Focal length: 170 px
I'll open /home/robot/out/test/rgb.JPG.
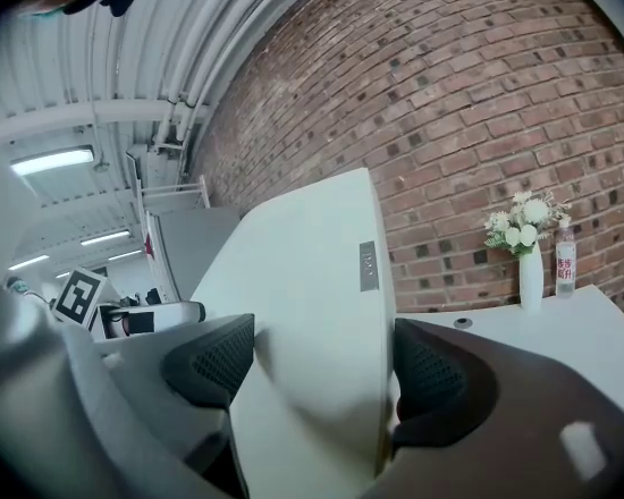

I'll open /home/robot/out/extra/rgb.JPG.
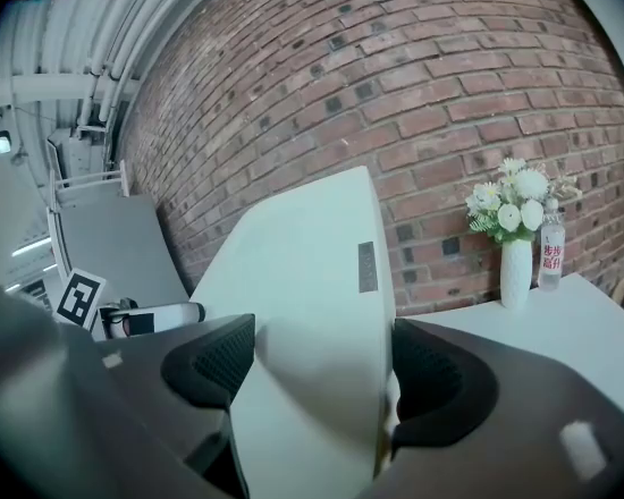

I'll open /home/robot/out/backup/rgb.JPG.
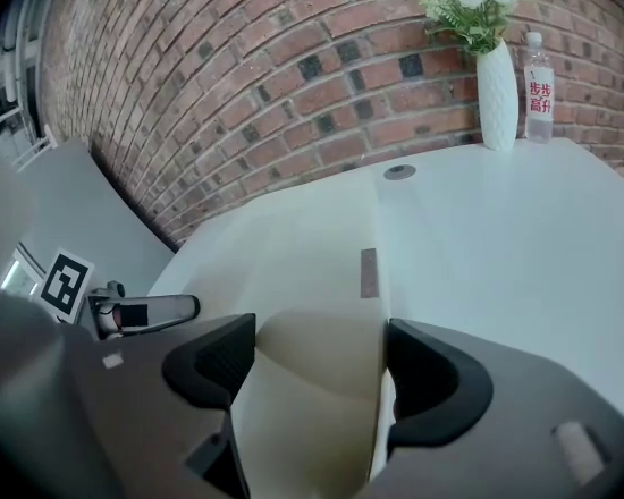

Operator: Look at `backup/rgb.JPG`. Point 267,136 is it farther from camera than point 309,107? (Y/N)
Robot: Y
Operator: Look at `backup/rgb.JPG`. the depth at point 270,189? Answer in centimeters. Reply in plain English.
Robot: Looking through the camera, point 270,189 is about 47.1 centimetres away.
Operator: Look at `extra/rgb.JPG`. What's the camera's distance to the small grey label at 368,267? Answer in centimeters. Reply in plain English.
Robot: Along the camera's viewing axis, the small grey label at 368,267 is 9.6 centimetres out.
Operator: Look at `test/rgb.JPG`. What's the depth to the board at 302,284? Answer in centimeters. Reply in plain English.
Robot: The camera sees the board at 302,284 at a depth of 10.8 centimetres.
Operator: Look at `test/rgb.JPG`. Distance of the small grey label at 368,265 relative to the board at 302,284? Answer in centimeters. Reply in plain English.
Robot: The straight-line distance between the board at 302,284 and the small grey label at 368,265 is 4.2 centimetres.
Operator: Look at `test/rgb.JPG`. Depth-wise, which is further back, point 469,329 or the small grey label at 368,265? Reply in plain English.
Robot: Of point 469,329 and the small grey label at 368,265, the camera is farther from point 469,329.
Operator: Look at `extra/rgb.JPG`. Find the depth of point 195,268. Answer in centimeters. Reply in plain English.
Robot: Point 195,268 appears at a camera distance of 82.5 centimetres.
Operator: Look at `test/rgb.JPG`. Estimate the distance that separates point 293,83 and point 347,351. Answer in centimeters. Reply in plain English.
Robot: Measured point to point, point 293,83 and point 347,351 are 104.0 centimetres apart.
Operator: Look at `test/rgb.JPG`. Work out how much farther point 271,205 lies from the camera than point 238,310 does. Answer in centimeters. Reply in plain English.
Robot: Along the optical axis, point 271,205 is offset behind point 238,310 by 6.9 centimetres.
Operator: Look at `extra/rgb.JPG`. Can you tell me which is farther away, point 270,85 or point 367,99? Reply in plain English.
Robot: Measured from the camera, the farther of point 270,85 and point 367,99 is point 270,85.
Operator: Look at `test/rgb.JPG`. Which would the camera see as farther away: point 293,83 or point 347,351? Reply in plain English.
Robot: Given point 293,83 and point 347,351, the farther one from the lens is point 293,83.
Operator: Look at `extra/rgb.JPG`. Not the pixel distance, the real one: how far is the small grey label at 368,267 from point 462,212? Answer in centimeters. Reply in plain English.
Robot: The small grey label at 368,267 and point 462,212 are 37.3 centimetres apart.
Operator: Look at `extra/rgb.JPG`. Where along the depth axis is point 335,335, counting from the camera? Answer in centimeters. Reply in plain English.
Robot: The distance between the camera and point 335,335 comes out to 8.2 centimetres.
